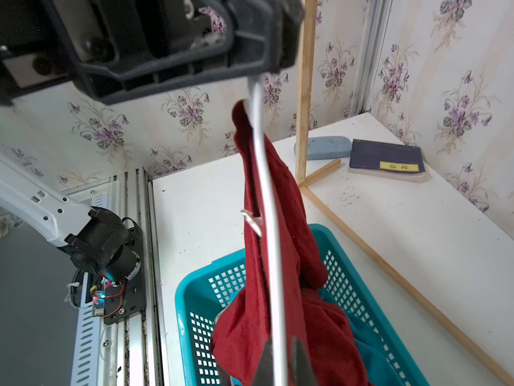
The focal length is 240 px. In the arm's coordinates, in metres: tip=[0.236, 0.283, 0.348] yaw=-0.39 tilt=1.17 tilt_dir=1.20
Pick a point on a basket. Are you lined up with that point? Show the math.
Basket: pixel (203, 337)
Where the gripper would land, going straight down: (283, 352)
Error right in the image ≈ -0.131 m
Error up in the image ≈ 0.079 m
Image right, in the arm's axes = (cos(yaw), sin(yaw)) = (cos(-0.39), sin(-0.39)) = (0.925, -0.380)
Image up, in the arm's axes = (-sin(yaw), cos(yaw)) = (0.380, 0.925)
Move = error right × image right + error up × image up = -0.131 × (0.925, -0.380) + 0.079 × (0.380, 0.925) = (-0.091, 0.123) m
New position = tip + move = (0.236, 0.283) + (-0.091, 0.123) = (0.145, 0.406) m
Length of the move = √((-0.091)² + 0.123²) = 0.153 m
Lined up (within 0.02 m)? 0.153 ≥ 0.02, so no
